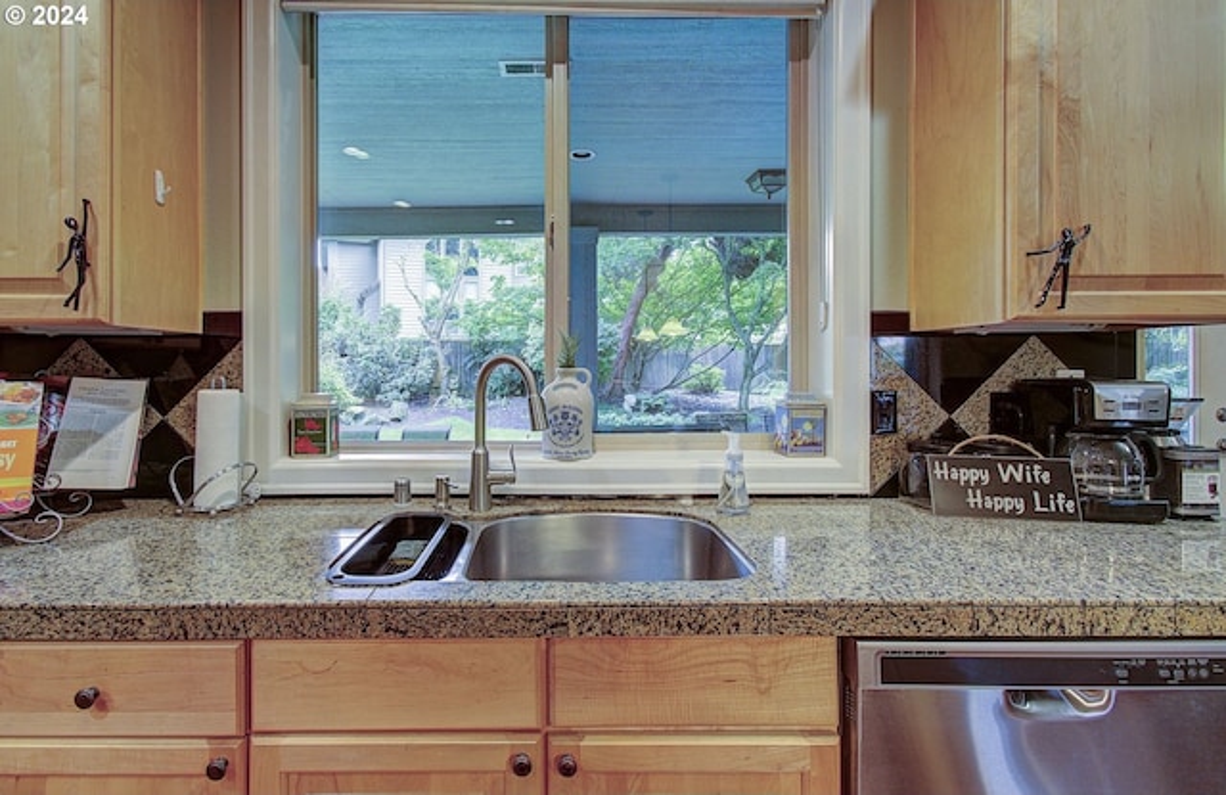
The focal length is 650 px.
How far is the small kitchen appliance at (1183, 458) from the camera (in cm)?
132.9
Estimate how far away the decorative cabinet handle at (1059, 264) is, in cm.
117.2
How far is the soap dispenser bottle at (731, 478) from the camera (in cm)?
143.8
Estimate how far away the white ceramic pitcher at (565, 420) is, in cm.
159.7
